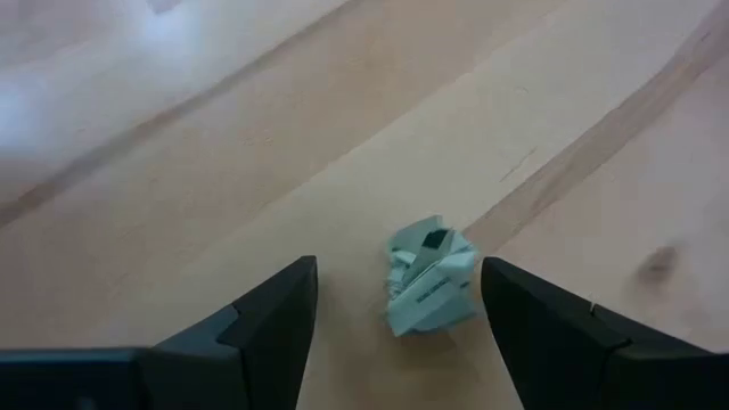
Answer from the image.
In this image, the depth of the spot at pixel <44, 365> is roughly 35 millimeters.
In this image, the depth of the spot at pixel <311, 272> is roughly 97 millimeters.
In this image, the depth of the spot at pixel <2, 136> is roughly 135 millimeters.
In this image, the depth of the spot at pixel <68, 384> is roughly 36 millimeters.
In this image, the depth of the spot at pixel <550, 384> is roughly 74 millimeters.
